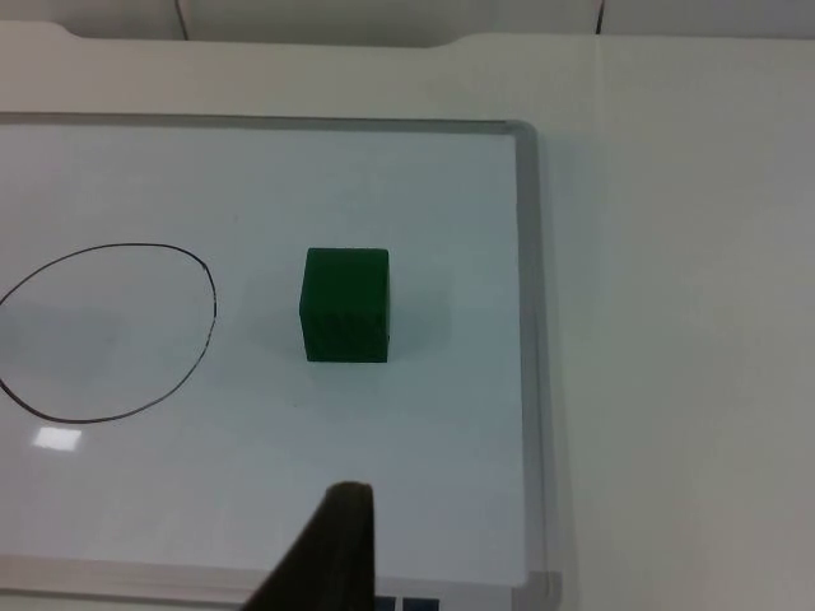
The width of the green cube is 5 cm.
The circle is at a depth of 50 cm.
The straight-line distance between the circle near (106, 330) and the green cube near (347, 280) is 17 cm.
